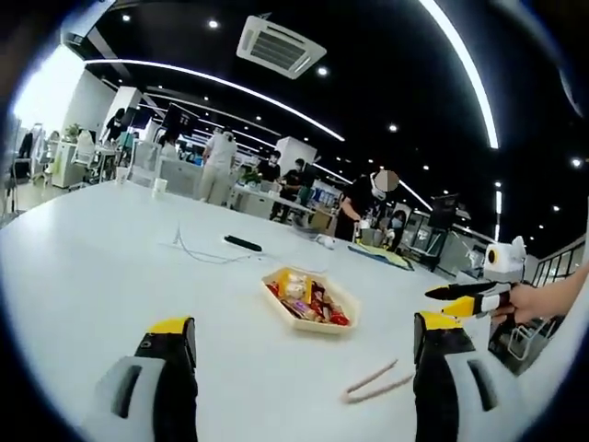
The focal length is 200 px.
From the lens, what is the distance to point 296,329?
29.0 cm

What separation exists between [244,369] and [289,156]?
19.169ft

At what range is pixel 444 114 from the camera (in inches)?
76.16

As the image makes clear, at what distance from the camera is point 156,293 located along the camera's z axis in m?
0.22

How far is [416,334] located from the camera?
8.1cm

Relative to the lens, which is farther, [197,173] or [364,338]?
[197,173]

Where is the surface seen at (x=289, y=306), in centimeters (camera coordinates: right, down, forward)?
(-2.0, 13.8, 31.9)

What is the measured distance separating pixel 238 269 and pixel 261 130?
5.84 meters

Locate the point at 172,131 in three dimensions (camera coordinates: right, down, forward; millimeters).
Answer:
(-1698, -1264, 1939)

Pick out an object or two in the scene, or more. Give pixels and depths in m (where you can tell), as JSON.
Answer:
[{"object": "pale hexagonal tray", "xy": [352, 307], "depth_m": 0.388}, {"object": "white table", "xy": [110, 276]}, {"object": "thin white cable", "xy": [218, 262]}]

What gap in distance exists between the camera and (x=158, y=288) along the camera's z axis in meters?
0.23

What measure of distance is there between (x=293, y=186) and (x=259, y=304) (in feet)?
12.54

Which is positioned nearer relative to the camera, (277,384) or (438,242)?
(277,384)

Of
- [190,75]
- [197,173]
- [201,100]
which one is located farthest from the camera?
[201,100]

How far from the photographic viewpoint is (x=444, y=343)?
0.184 feet

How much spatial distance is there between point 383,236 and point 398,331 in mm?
1513

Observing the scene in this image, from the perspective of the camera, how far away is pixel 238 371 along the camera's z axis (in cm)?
16.9

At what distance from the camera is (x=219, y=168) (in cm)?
208.3
